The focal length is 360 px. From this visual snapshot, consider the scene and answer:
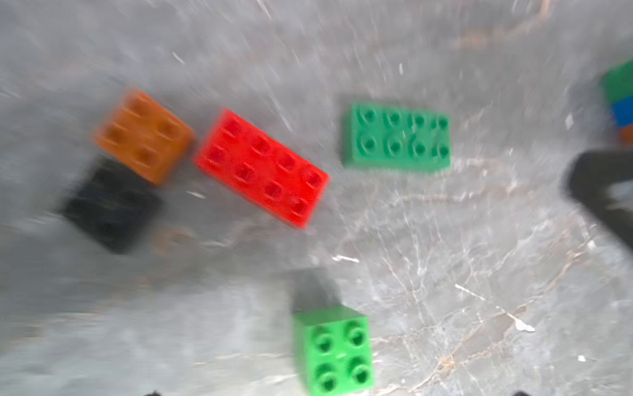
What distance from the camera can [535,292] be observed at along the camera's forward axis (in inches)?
9.61

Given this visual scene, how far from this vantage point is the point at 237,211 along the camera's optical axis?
7.97 inches

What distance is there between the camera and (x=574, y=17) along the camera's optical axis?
285mm

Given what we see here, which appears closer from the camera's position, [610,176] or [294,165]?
[610,176]

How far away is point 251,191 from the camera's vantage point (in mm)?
187

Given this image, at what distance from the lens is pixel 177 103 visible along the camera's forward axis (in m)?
0.202

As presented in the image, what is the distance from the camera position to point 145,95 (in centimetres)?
18.0

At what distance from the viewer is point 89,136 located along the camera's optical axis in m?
0.189

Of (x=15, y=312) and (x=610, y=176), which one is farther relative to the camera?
(x=15, y=312)

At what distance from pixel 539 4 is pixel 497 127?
108 mm

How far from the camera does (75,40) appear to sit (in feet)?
0.635

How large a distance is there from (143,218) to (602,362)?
0.318 meters

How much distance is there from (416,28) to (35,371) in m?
0.283

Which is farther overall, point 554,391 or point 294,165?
point 554,391

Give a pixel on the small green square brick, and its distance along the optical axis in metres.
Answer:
[333,351], 0.164 metres

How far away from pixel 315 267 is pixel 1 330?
0.151m

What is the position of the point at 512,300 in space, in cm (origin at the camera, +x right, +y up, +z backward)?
(13.5, -6.6, -23.9)

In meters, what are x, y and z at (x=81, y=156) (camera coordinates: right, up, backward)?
(-0.119, 0.020, -0.187)
